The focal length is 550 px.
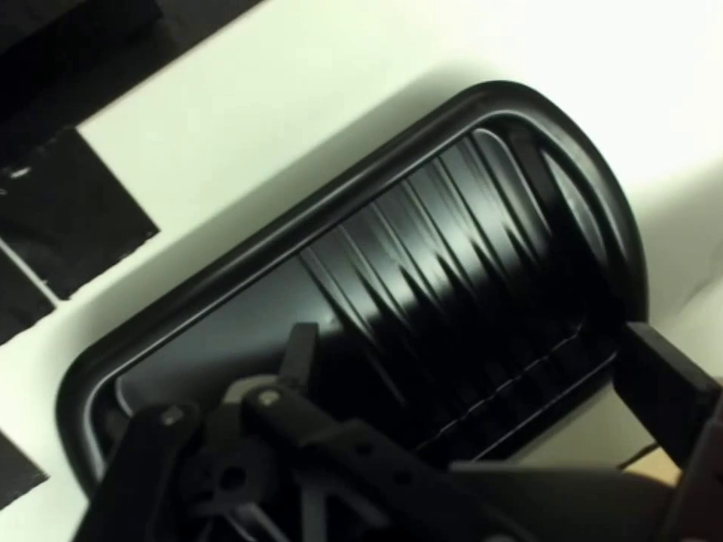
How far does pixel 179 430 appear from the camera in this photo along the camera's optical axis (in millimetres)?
103

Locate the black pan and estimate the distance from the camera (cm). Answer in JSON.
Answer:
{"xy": [393, 255], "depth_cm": 25.3}

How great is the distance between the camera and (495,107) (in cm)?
22.1

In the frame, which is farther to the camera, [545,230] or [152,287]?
[545,230]

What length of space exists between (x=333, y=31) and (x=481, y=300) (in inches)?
5.47

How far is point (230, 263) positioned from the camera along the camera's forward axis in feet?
0.711

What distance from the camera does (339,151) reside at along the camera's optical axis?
24.0 centimetres

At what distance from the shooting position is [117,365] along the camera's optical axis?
8.33 inches

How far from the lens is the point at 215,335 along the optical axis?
0.243m

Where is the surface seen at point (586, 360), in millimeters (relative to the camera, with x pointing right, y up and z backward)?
(110, -44, -272)

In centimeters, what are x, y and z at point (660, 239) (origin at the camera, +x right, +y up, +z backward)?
(15.7, 1.6, -29.1)

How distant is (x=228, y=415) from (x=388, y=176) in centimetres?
13.0

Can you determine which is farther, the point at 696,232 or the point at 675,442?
the point at 696,232

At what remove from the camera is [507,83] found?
223 mm

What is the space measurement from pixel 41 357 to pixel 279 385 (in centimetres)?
16.2

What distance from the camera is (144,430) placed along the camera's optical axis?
0.103 meters

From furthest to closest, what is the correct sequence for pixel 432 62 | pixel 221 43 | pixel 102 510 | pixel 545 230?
1. pixel 545 230
2. pixel 432 62
3. pixel 221 43
4. pixel 102 510

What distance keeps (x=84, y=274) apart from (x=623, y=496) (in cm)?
21.3
